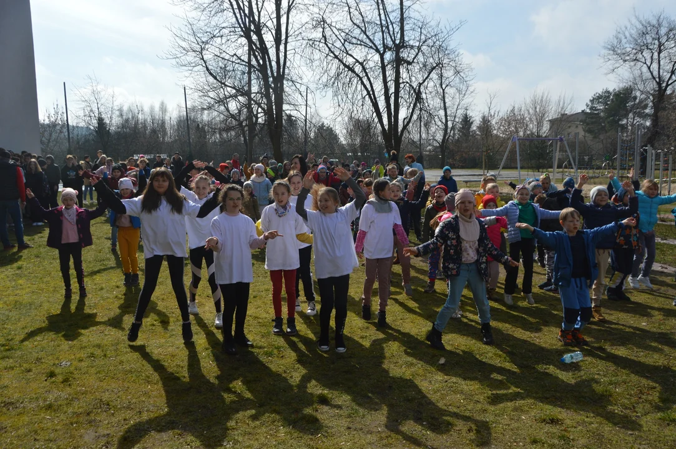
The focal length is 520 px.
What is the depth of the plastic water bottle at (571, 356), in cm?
558.8
